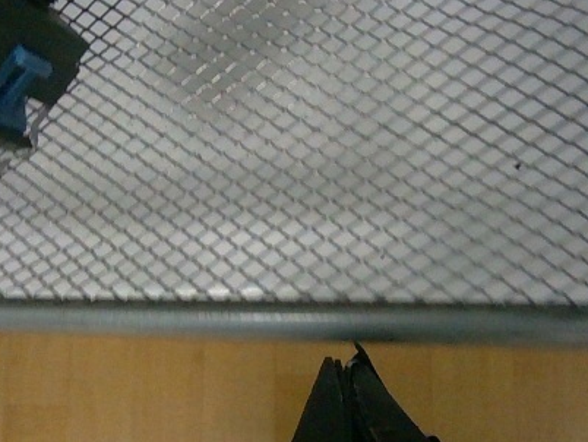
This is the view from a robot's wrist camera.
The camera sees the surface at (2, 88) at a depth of 0.11 m.
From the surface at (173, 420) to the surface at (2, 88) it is 0.93 m.
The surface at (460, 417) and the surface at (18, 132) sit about 0.82 m from each other.
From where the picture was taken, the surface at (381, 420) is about 0.08 m away.
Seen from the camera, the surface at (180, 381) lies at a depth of 0.97 m.
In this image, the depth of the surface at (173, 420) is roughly 0.96 m.
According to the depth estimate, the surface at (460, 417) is 0.82 m from the camera.
